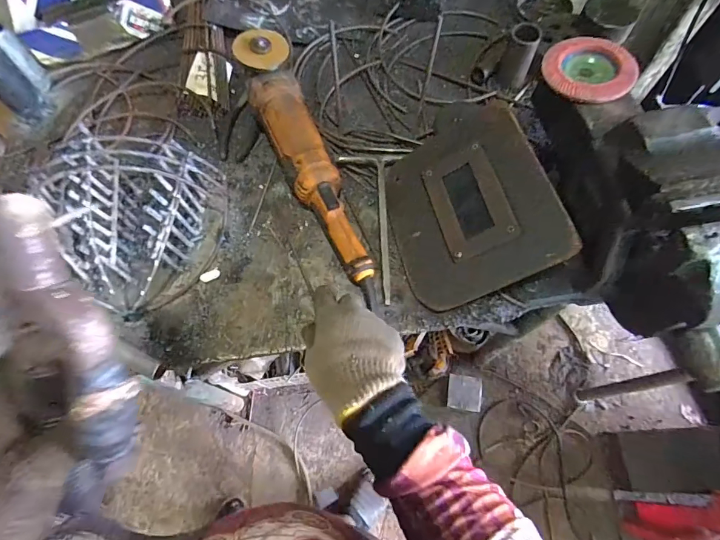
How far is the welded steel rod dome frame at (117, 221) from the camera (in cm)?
47.1
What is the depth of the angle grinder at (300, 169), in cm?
51.7
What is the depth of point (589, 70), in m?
0.428
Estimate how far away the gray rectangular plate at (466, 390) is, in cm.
117.8
